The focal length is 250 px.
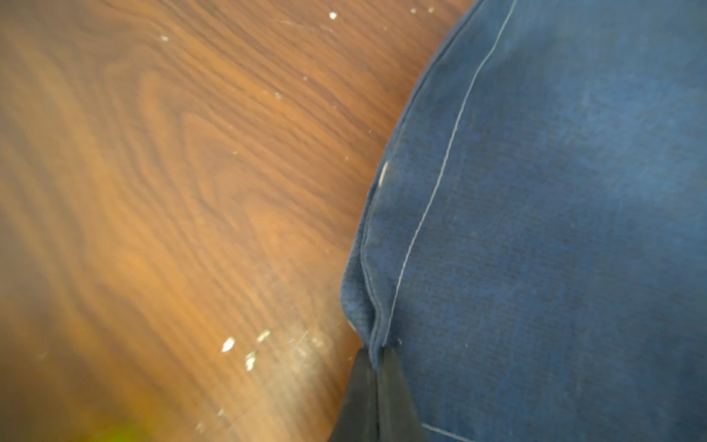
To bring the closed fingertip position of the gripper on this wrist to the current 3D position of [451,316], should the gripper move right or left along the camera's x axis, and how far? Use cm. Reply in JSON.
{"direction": "right", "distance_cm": 3.9}

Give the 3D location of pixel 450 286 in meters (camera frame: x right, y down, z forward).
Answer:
(0.040, 0.026, 0.105)

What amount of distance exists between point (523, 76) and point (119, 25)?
211 millimetres

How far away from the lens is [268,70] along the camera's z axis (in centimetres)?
12.8

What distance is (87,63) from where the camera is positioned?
135 millimetres

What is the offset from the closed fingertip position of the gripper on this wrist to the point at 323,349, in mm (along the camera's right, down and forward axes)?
(-15, 2, 14)

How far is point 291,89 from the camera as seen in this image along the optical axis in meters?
0.126

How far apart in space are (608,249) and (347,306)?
10.7 cm

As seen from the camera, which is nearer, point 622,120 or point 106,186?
point 622,120

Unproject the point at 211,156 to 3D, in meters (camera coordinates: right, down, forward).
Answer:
(-0.072, -0.030, 0.124)

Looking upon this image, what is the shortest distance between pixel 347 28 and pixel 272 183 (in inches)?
3.34

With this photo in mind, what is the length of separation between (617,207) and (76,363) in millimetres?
243

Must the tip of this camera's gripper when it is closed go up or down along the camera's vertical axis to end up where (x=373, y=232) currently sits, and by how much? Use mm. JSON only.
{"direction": "up", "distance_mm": 46}

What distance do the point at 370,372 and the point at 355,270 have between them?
0.133 ft

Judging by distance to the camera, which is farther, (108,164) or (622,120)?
(108,164)

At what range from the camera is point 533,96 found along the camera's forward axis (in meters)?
0.106

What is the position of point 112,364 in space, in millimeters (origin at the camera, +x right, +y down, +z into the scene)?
(-112, 61, 113)

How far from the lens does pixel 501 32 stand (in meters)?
0.113

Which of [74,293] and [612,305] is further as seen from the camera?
[74,293]

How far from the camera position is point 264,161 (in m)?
0.122

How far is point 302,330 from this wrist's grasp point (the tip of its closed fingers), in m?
0.030

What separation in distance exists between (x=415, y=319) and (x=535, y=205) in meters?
0.066

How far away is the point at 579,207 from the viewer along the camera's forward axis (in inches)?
3.91

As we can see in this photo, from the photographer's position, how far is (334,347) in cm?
10.9

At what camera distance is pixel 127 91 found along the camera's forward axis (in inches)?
5.18
